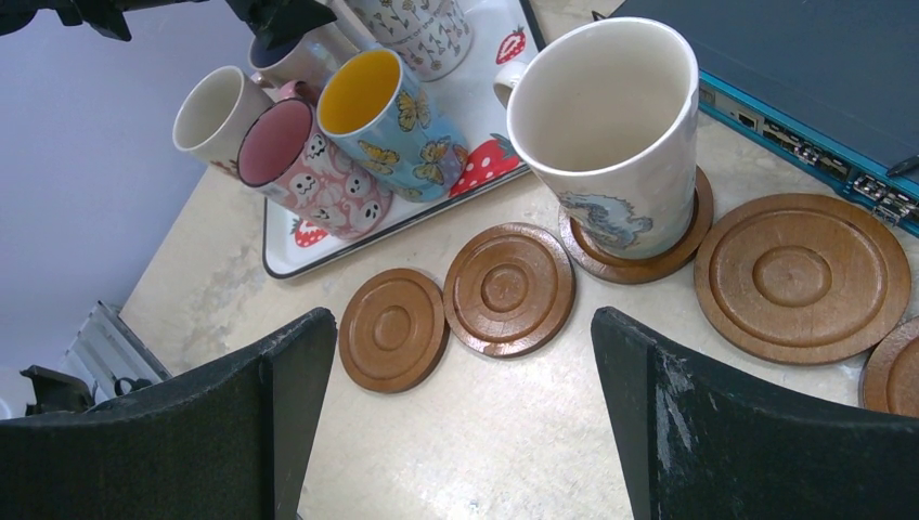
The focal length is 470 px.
Find the true width of the blue butterfly mug located at [384, 121]. (Unit: centimetres) Roughly is fine. Just the number. 8
What is the distance between the coaster located at [508, 286] and the pink ghost-print mug located at [298, 170], measured point to point? (Unit: centimetres) Roughly is fine. Just the number. 19
Compute the real length of the blue butterfly mug located at [384, 121]. (Unit: centimetres) Roughly is fine. Just the number. 13
